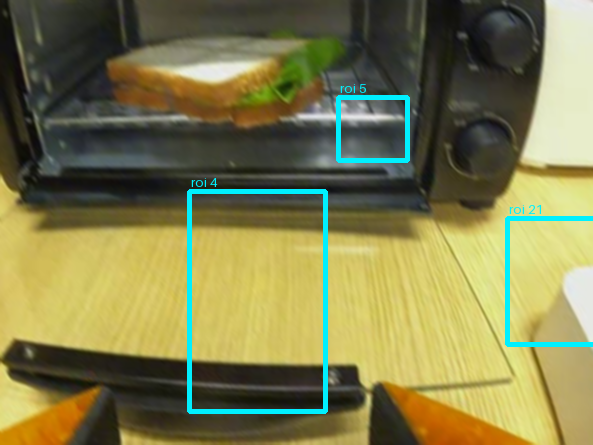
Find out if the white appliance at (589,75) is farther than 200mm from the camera Yes
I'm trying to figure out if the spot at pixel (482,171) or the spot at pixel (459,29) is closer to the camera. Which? spot at pixel (459,29)
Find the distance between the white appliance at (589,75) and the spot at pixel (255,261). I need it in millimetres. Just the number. 286
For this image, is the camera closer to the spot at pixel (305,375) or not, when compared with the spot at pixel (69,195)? Yes
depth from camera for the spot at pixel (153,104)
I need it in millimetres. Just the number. 297
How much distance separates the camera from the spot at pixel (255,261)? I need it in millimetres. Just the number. 271
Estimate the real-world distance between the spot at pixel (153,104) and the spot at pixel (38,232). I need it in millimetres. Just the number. 119
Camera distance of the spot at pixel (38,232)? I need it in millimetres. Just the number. 284
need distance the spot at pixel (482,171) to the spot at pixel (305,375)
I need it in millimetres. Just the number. 176
